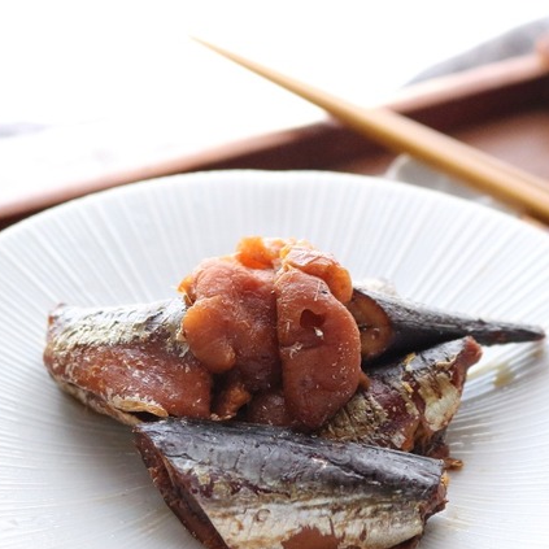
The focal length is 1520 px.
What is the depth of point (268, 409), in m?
0.364
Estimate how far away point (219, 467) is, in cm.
33.5
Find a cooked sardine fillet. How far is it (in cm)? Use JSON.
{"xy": [288, 492], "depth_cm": 33.3}
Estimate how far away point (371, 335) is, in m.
0.377
